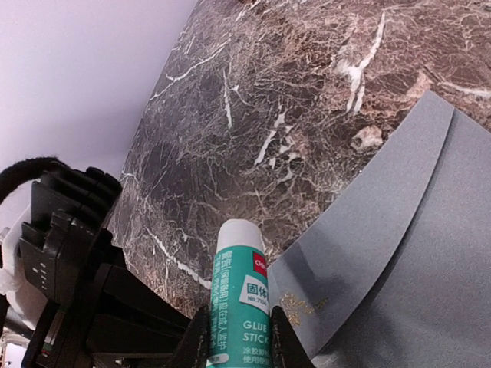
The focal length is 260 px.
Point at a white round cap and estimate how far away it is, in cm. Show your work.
Location: (235, 231)
Edge pixels: (218, 236), (260, 235)
Size in the image = sqrt((260 - 218)**2 + (236 - 235)**2) = 42 px
Physical size ~ 1.9 cm
Depth = focal length * physical size / size in the image = 260 * 1.9 / 42 = 11.8 cm
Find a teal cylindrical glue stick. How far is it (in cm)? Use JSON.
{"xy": [239, 336], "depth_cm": 7.4}
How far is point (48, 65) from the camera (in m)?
0.410
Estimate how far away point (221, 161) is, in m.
0.210
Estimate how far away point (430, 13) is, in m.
0.091
